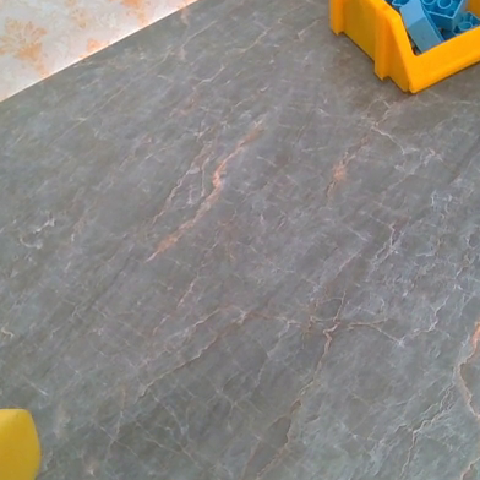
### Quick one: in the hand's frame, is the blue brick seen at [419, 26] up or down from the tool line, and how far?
6.9 cm up

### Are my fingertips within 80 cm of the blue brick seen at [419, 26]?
Yes

